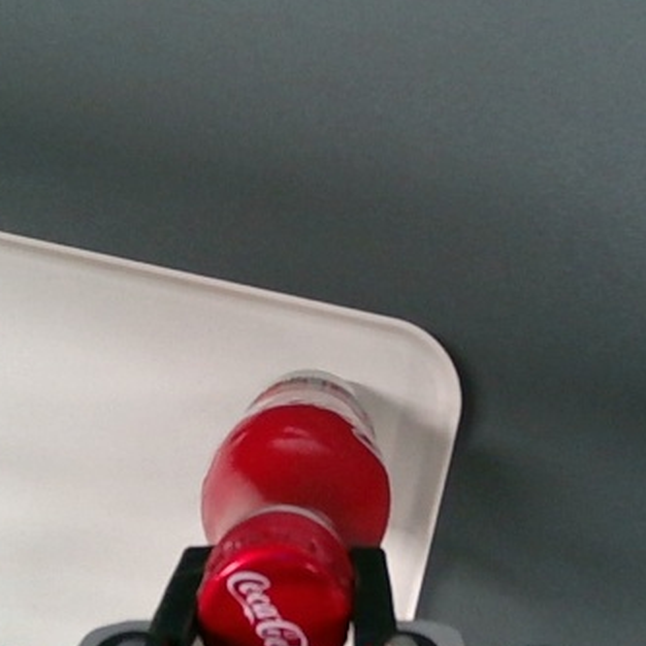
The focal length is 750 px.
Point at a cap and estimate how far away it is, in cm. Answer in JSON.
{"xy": [280, 579], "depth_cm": 12.0}
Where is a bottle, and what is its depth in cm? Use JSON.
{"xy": [297, 482], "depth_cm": 17.0}
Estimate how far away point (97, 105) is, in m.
0.348
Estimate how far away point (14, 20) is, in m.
0.354
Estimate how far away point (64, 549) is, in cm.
33.9
